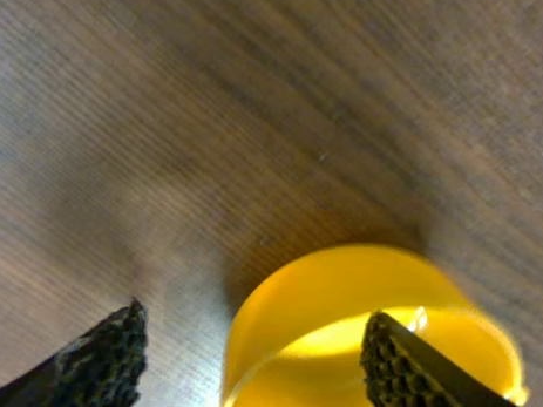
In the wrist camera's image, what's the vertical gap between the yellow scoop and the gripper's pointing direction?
22 mm down.

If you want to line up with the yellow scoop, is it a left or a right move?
Right.

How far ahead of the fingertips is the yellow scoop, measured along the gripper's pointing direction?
Approximately 7 mm.

